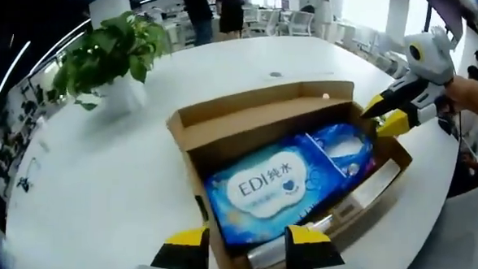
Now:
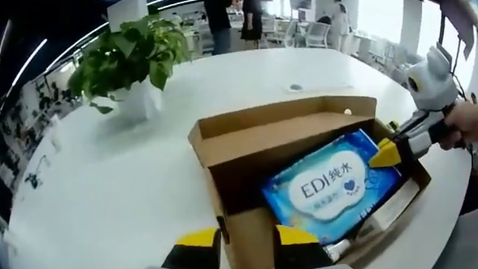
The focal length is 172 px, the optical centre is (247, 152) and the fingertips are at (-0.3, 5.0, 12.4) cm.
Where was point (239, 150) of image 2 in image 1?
[217, 134]
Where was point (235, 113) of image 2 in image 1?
[214, 101]
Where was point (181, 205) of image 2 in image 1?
[165, 192]
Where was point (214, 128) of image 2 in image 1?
[194, 116]
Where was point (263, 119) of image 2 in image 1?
[242, 105]
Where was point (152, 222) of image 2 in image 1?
[139, 212]
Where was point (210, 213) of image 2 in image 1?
[190, 193]
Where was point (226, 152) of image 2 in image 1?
[205, 137]
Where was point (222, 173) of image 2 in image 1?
[201, 156]
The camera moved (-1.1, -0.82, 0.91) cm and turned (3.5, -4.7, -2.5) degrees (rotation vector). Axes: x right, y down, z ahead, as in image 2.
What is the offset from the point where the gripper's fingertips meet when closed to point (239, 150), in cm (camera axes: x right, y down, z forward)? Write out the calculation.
Match in image 1: (217, 134)
Lens distortion: small
Without the rotation = (217, 134) rotated by (-3.5, 4.7, 2.5) degrees = (232, 144)
Parallax in x = 232 - 239 = -7 px, too small to triangulate
Depth ≈ 21.8 cm
Right of the camera = (x - centre x) × depth / focal length = (239 - 247) × 21.8 / 172 = -1.0 cm
Down from the camera = (y - centre y) × depth / focal length = (150 - 152) × 21.8 / 172 = -0.3 cm
From the fingertips = (right, down, depth) - fingertips = (-1.0, -0.3, 21.8) - (-0.3, 5.0, 12.4) = (-0.7, -5.3, 9.4) cm
Between the fingers? no
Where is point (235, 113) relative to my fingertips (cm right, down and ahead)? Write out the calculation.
Match in image 1: (214, 101)
Lens distortion: small
Without the rotation = (214, 101) rotated by (-3.5, 4.7, 2.5) degrees = (231, 112)
Parallax in x = 231 - 235 = -4 px, too small to triangulate
Depth ≈ 33.1 cm
Right of the camera ≈ -2.4 cm
Down from the camera ≈ -7.7 cm
From the fingertips = (right, down, depth) - fingertips = (-2.4, -7.7, 33.1) - (-0.3, 5.0, 12.4) = (-2.1, -12.7, 20.7) cm
Between the fingers? no
